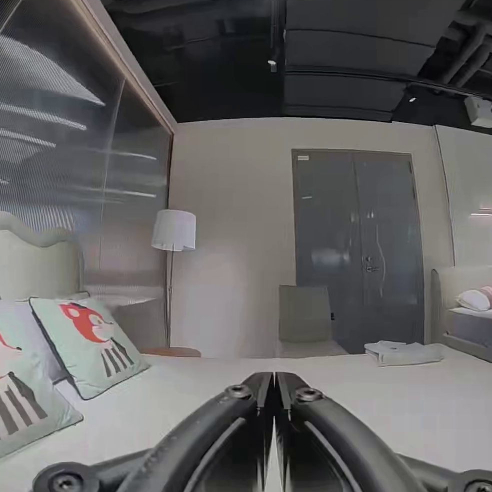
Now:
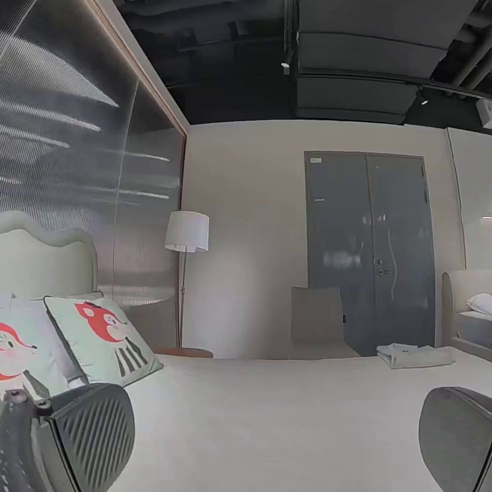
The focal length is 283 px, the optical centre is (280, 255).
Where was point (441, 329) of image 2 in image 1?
[430, 325]
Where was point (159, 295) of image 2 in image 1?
[146, 295]
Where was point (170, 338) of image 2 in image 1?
[158, 337]
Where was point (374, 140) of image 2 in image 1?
[362, 137]
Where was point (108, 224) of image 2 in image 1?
[94, 224]
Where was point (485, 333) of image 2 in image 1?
[475, 329]
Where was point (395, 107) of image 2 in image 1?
[383, 104]
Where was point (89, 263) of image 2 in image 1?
[75, 263]
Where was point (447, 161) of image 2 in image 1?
[435, 159]
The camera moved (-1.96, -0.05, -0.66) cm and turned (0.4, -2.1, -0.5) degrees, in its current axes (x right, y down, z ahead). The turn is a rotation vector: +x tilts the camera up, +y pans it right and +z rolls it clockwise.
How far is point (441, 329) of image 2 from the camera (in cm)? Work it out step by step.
Match in image 1: (430, 325)
Lens distortion: too large to triangulate
Depth by eye ≈ 284.3 cm
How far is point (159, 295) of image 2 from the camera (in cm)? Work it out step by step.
Match in image 1: (146, 295)
Lens distortion: too large to triangulate
Depth by eye ≈ 242.5 cm
